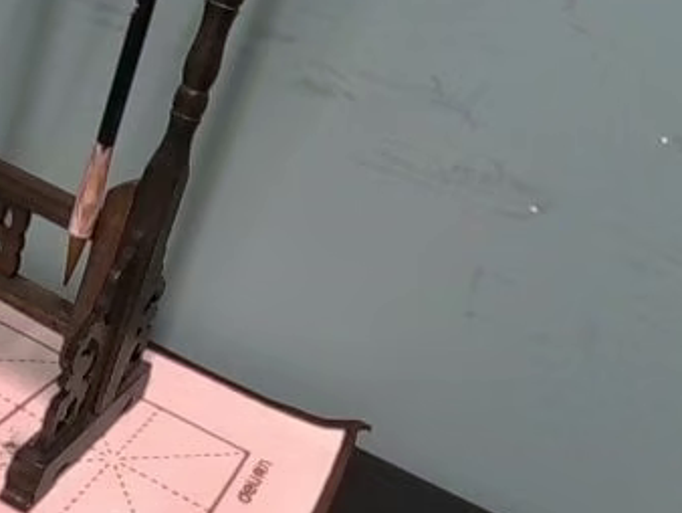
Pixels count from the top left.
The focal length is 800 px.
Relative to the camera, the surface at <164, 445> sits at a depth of 0.361 meters.
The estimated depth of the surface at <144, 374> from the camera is 0.367 meters.
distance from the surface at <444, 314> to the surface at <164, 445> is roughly 0.153 meters
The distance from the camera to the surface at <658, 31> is 0.355 meters.
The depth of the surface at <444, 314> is 0.406 meters.
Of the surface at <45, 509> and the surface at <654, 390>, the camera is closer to the surface at <45, 509>.
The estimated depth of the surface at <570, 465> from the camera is 0.416 meters.
